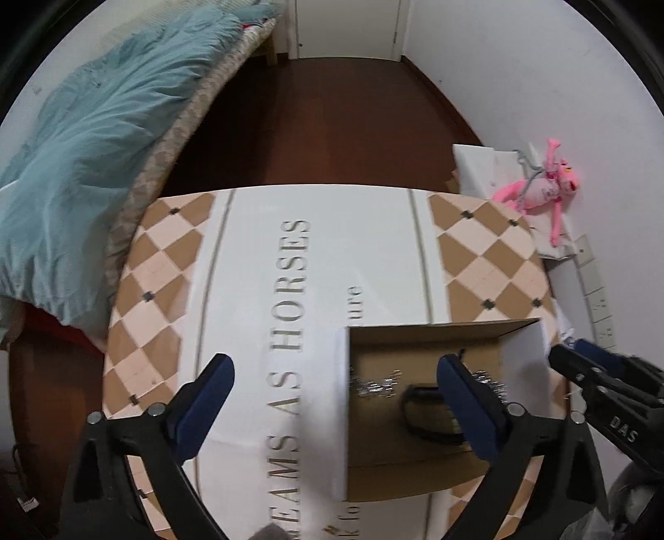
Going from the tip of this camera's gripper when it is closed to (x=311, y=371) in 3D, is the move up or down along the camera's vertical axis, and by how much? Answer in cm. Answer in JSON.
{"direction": "down", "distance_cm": 4.4}

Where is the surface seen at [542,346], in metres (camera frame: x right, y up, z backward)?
(0.178, -0.054, -0.159)

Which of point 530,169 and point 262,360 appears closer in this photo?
point 262,360

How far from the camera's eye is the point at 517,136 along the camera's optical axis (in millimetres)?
680

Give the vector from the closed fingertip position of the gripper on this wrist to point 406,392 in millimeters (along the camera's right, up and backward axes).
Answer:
(61, -57, -63)

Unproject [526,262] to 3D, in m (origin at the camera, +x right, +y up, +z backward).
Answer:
(0.255, 0.027, -0.267)

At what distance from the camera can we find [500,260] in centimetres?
26.7

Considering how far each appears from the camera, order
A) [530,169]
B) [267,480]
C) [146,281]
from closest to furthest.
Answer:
[267,480] < [146,281] < [530,169]

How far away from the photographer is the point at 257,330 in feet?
0.755

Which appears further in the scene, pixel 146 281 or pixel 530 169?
pixel 530 169

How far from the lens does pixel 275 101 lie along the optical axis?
114.2cm

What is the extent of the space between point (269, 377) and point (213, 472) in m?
0.117

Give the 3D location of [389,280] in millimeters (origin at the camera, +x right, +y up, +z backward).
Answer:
(56, 2, -253)

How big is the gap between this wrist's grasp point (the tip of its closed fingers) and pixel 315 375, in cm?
9.9

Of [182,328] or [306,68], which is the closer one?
[182,328]

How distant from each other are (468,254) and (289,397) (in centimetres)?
24.6

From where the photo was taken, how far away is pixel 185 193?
0.863 metres

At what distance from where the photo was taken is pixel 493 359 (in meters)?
0.219

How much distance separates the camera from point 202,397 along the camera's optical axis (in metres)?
0.076

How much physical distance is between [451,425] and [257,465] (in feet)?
0.602

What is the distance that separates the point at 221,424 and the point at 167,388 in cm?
6.8

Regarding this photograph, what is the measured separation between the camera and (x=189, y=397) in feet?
0.235

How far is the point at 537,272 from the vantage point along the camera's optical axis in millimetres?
262

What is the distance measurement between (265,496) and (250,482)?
2.0cm

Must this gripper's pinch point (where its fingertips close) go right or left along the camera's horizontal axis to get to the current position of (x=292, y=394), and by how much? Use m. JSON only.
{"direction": "left", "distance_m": 0.036}

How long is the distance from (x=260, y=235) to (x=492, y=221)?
0.978 feet

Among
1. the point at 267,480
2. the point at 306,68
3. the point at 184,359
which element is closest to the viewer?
the point at 267,480
